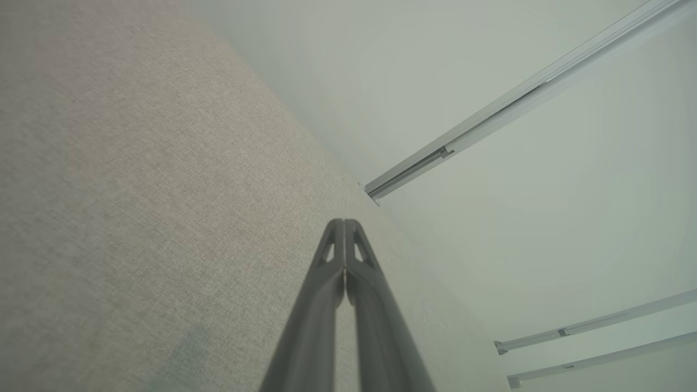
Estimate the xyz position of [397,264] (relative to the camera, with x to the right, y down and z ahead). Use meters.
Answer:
(0.076, 0.113, 0.393)

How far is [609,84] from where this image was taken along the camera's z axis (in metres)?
0.541

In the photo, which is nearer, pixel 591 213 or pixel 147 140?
pixel 147 140

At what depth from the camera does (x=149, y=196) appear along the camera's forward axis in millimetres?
169

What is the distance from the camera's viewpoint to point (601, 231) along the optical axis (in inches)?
29.94

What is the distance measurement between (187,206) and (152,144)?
53 mm

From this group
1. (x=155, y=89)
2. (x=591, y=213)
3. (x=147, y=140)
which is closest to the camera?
(x=147, y=140)

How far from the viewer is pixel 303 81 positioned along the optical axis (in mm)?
636

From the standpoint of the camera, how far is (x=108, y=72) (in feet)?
0.632

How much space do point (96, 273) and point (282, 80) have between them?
1.937ft

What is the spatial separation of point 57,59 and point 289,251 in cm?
21.2

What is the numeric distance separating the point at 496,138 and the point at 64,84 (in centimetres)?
74.3

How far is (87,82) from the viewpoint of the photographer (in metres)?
0.176

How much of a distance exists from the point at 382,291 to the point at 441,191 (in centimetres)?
74.9

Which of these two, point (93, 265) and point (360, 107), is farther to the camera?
point (360, 107)

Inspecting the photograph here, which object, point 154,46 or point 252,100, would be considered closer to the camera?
point 154,46

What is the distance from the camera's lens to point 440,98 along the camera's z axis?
62.0cm

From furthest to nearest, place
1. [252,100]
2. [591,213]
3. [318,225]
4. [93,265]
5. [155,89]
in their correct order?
[591,213] → [252,100] → [318,225] → [155,89] → [93,265]

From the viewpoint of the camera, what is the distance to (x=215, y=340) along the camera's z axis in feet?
0.517

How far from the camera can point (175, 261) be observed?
0.530 feet

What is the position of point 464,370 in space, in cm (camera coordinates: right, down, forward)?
(17.9, 27.6, 39.7)

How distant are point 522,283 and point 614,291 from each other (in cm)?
31.7

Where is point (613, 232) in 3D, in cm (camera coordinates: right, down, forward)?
(79.0, 13.4, 75.8)
